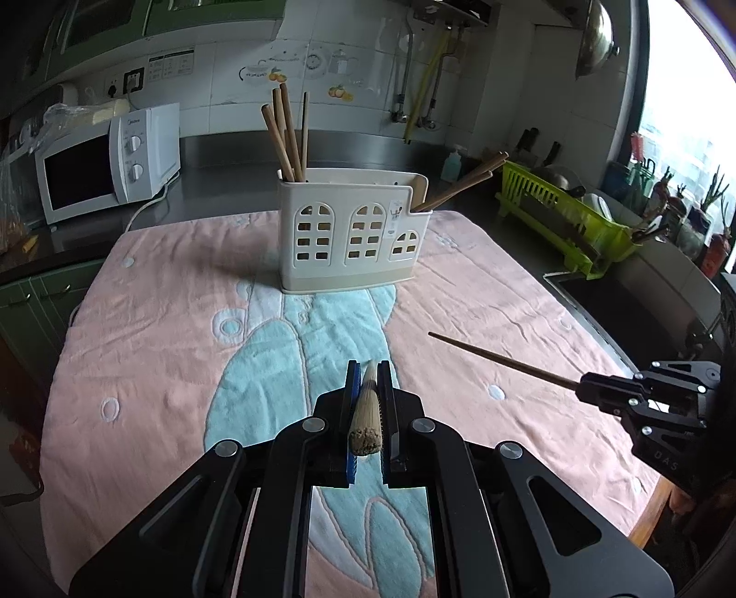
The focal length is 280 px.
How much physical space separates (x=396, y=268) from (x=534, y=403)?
0.253m

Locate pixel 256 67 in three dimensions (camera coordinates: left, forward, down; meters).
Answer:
(0.389, 0.672, -0.783)

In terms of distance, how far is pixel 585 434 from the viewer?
0.238 metres

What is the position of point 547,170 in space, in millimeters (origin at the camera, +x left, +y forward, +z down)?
(-568, 720, -409)

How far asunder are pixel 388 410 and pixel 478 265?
45.9cm

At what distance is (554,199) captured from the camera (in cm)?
63.3

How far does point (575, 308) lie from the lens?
486mm

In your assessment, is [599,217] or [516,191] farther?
[516,191]

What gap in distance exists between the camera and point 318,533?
152 mm

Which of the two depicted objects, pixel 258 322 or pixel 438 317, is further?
pixel 438 317

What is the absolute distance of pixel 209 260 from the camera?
0.372 meters

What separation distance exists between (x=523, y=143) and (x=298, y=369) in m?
1.248

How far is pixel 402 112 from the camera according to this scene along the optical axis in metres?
0.956

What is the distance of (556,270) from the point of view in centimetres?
60.8

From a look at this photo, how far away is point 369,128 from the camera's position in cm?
98.3

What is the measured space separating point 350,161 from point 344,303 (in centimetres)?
86.9

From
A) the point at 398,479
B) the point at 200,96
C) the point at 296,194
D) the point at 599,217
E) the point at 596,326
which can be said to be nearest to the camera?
the point at 398,479

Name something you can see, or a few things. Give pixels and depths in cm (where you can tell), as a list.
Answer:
- window (690, 106)
- towel (161, 331): 25.7 cm
- perforated plastic holder (352, 235): 32.5 cm
- pale chopstick (366, 421): 8.0 cm
